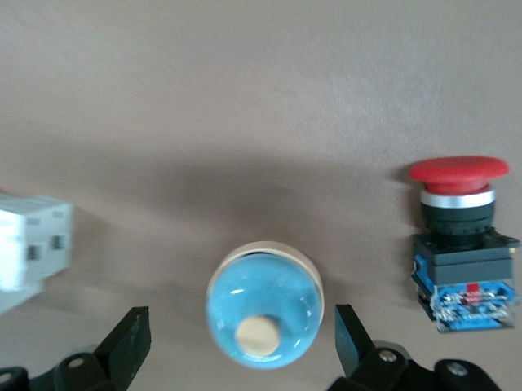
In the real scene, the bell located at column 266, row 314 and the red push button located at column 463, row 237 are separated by 3.7 inches, point to point.
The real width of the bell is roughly 2.3 inches.
